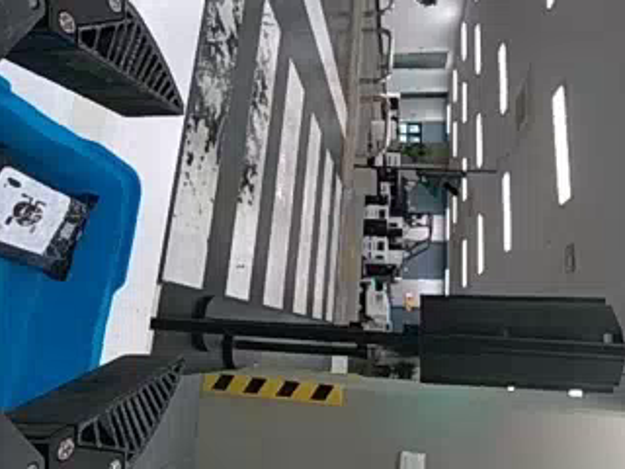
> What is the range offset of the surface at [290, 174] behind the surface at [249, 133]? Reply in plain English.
The surface at [290, 174] is farther from the camera than the surface at [249, 133] by 1.02 metres.
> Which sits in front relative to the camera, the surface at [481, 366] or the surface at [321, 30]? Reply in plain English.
Of the two, the surface at [481, 366] and the surface at [321, 30], the one nearest the camera is the surface at [481, 366].
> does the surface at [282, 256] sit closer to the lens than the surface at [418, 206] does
Yes.
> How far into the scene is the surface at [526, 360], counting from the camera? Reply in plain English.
The camera sees the surface at [526, 360] at a depth of 1.51 metres.
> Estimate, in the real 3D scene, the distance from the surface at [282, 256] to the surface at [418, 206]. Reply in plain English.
The actual distance between the surface at [282, 256] and the surface at [418, 206] is close to 7.72 metres.
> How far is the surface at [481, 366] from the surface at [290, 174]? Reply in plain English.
The distance from the surface at [481, 366] to the surface at [290, 174] is 2.79 metres.
